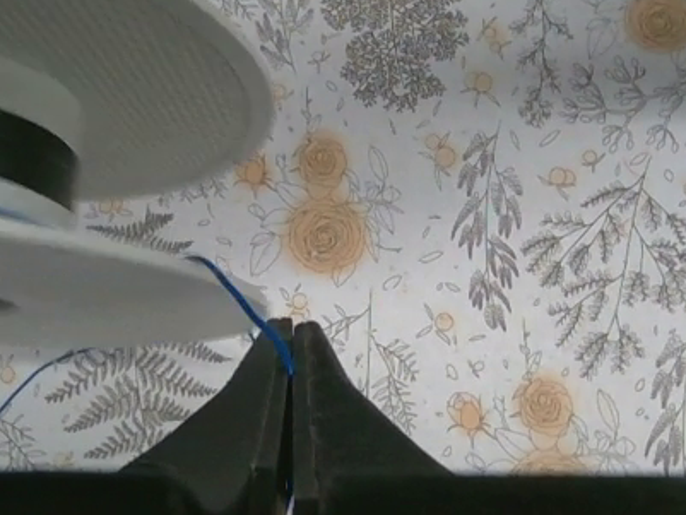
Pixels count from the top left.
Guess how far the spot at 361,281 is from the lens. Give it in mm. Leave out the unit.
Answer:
394
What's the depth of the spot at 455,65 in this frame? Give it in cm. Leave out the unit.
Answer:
41.3
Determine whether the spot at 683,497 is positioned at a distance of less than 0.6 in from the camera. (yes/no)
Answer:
no
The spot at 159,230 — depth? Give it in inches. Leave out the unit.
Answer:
15.9
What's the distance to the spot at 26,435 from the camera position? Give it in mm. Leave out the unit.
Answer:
386
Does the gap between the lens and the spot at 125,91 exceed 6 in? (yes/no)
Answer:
yes
